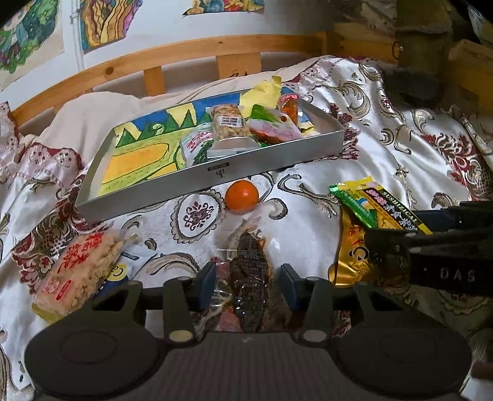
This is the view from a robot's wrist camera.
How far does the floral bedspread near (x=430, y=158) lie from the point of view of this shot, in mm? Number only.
236
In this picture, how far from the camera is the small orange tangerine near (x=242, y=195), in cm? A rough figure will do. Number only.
22
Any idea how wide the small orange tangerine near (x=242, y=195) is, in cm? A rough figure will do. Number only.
3
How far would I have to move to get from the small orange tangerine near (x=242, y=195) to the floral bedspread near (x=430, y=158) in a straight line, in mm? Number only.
266
